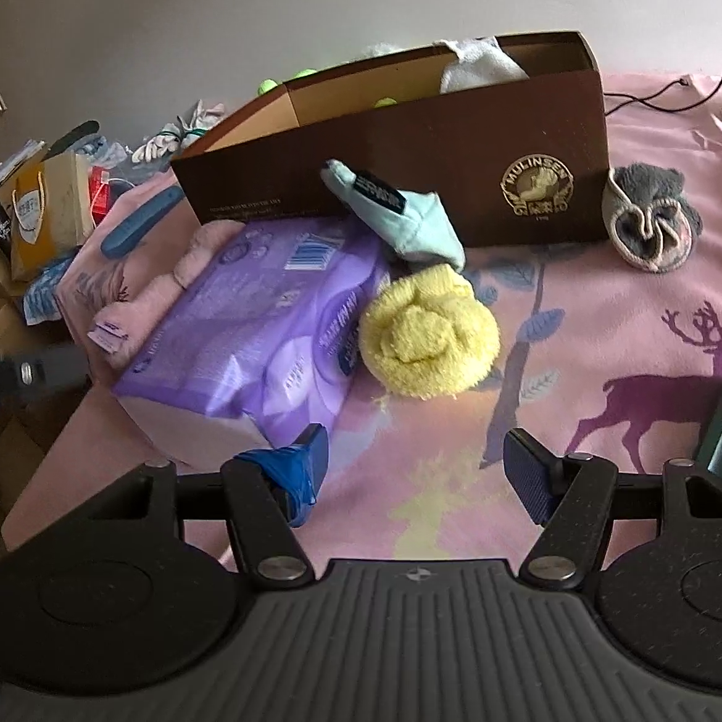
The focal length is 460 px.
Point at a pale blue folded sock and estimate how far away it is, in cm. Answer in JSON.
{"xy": [402, 216], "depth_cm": 21.1}
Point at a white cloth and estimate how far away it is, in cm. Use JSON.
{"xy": [475, 64], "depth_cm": 32.0}
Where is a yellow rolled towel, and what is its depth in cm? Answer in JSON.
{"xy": [426, 333], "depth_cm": 19.1}
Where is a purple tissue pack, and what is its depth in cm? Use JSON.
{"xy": [260, 326], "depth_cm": 19.4}
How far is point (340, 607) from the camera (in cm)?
4.8
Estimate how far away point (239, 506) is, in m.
0.070
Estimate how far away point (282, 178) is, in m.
0.286
